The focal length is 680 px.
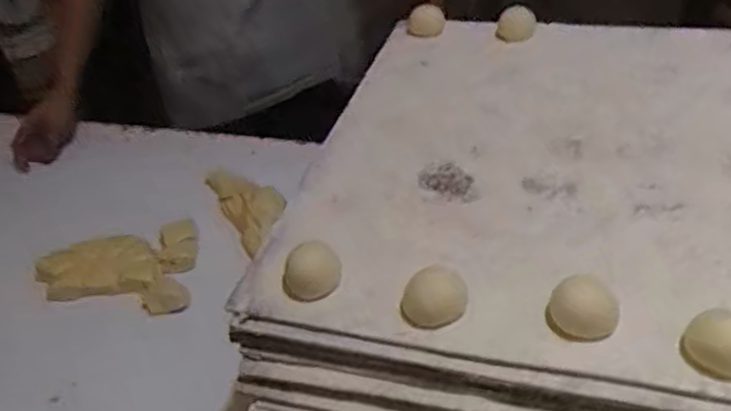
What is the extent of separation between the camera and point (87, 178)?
116.7 cm

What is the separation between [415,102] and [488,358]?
347 mm

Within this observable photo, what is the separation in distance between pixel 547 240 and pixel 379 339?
0.574 ft

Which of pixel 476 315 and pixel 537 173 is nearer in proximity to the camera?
pixel 476 315

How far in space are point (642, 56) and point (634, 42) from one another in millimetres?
32

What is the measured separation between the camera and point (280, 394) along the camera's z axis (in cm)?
54.7

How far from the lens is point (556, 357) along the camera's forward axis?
500 mm

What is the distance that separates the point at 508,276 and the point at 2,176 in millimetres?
923

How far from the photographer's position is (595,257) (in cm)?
55.9

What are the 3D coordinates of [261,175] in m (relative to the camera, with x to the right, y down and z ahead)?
(-0.185, -0.054, 1.213)

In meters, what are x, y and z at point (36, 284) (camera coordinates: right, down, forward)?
(-0.434, 0.104, 0.902)

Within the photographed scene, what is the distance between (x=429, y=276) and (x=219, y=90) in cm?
96.5

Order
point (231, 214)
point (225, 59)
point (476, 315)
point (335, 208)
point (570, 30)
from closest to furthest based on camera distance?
point (476, 315) → point (335, 208) → point (570, 30) → point (231, 214) → point (225, 59)

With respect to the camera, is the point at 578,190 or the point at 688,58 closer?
the point at 578,190

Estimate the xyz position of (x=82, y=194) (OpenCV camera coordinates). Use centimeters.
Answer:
(-47.3, -1.8, 114.4)

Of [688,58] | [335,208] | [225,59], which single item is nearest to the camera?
[335,208]

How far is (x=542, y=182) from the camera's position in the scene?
0.649m

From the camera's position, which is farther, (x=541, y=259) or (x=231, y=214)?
(x=231, y=214)

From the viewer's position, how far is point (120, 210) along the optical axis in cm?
111.9

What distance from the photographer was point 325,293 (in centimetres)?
55.3

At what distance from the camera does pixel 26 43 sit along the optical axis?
1.662 meters

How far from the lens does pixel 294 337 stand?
0.543 meters

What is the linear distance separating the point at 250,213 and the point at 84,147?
0.427 m
